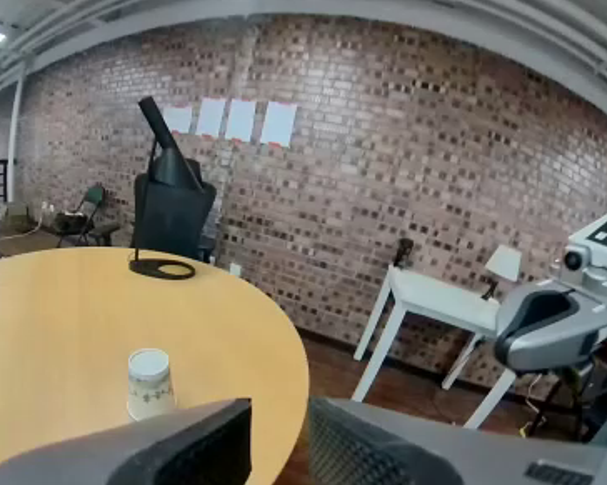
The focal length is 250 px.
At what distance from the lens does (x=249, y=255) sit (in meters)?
1.881

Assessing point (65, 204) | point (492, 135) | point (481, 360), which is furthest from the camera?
point (65, 204)

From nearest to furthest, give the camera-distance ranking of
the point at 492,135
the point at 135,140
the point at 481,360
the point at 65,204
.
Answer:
the point at 492,135, the point at 481,360, the point at 135,140, the point at 65,204

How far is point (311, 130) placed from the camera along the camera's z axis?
1656 millimetres

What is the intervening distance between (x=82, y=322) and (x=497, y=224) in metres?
2.088

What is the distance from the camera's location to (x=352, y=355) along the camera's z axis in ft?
5.936

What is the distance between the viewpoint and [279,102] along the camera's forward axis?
5.446ft

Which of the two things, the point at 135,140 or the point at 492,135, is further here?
the point at 135,140

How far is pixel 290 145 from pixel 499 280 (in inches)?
67.10

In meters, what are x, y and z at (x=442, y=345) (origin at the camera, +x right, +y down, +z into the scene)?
(1.066, 0.741, 1.681)

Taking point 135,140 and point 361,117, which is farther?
point 135,140

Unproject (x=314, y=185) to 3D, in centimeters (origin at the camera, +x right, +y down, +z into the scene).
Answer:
(7.5, -38.4, 170.9)

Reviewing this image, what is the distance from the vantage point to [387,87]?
151.3 centimetres

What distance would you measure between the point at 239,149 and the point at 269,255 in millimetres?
813

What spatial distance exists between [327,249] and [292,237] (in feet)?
0.856

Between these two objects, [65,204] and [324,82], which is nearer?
[324,82]

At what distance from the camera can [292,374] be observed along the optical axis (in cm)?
43.7

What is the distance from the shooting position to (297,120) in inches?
65.36

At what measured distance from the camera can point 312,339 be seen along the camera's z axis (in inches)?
73.49

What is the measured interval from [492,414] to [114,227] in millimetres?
2848

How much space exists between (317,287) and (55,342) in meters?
1.617

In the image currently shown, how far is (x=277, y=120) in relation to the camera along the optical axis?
5.526 feet

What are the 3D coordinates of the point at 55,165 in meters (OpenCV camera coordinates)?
(-2.967, -1.081, 2.233)
